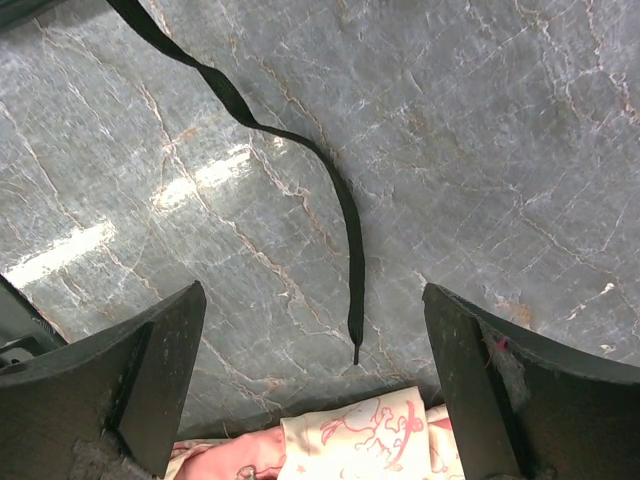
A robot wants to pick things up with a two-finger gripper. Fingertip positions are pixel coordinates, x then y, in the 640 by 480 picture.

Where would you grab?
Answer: [[278, 158], [301, 108]]

